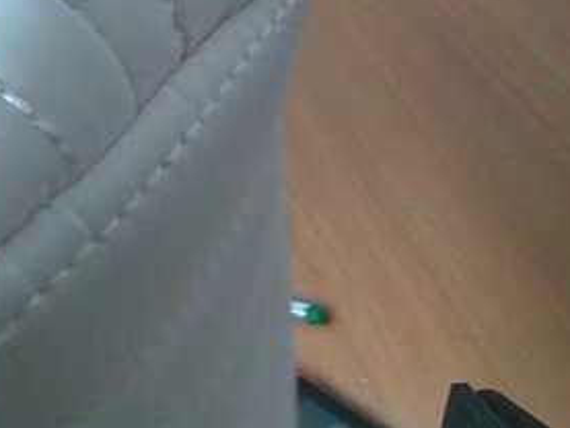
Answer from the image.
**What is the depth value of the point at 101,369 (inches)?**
4.1 inches

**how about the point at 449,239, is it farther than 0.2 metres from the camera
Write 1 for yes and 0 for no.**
1

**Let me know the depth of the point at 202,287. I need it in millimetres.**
117 millimetres

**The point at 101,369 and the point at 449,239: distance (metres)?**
0.318 metres

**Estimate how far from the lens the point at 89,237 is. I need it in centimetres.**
9.2 centimetres

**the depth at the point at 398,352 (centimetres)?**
39.7 centimetres

